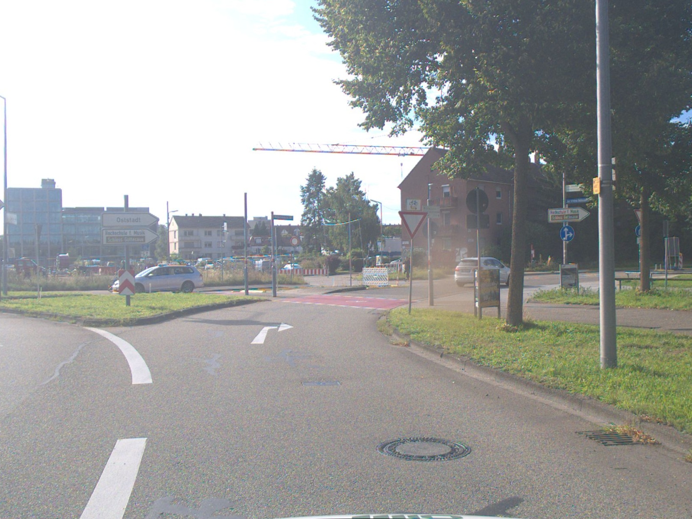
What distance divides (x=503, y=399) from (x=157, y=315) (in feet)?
43.3

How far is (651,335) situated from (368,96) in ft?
23.9

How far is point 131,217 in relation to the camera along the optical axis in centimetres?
2227

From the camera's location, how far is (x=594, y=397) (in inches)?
282

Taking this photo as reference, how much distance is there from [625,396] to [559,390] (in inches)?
32.5

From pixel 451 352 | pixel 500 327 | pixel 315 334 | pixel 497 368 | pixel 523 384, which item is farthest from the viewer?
pixel 315 334

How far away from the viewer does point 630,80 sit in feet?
37.1

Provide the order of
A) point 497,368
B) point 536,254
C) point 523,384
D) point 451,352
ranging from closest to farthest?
point 523,384, point 497,368, point 451,352, point 536,254

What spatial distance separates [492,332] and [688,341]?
3.69 meters

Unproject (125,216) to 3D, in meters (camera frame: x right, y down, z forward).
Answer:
(-6.92, -1.30, 22.20)

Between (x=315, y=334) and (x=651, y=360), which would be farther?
(x=315, y=334)

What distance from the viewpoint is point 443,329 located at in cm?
1450

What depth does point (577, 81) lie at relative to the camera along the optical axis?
10789mm

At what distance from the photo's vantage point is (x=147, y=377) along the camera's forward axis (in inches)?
377

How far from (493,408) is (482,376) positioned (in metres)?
2.14

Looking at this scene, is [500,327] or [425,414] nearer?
[425,414]

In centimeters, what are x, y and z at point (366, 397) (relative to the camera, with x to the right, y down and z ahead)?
(23, 150, 795)

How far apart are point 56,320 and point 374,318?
9.67m

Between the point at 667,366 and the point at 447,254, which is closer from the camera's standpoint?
the point at 667,366

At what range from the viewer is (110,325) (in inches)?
702

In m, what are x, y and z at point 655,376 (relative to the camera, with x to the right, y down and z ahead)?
(3.64, 1.31, 8.12)

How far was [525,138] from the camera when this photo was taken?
1403 cm

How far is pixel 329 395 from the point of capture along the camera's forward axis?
322 inches
